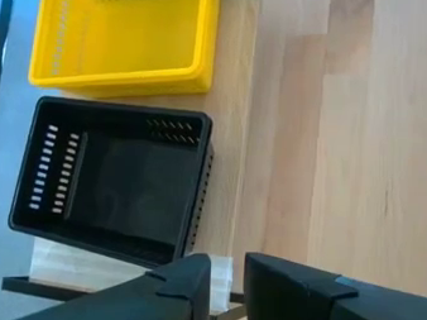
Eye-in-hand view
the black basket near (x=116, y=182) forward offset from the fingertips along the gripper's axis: 0.260 meters
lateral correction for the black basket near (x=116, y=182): left
